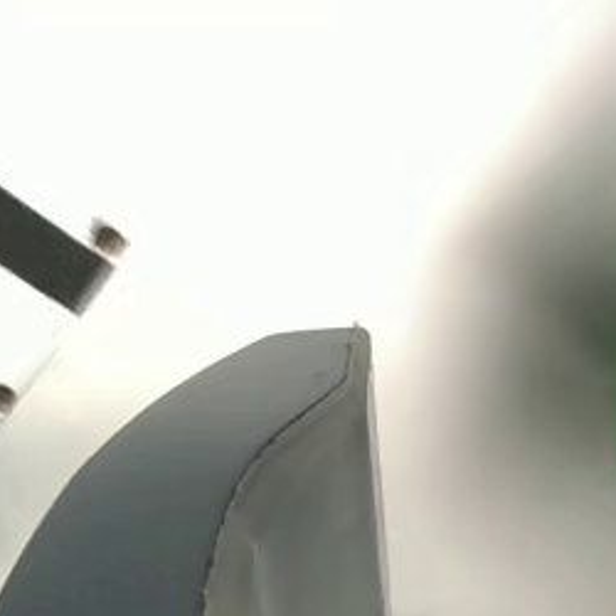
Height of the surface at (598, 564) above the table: 0 cm
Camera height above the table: 20 cm
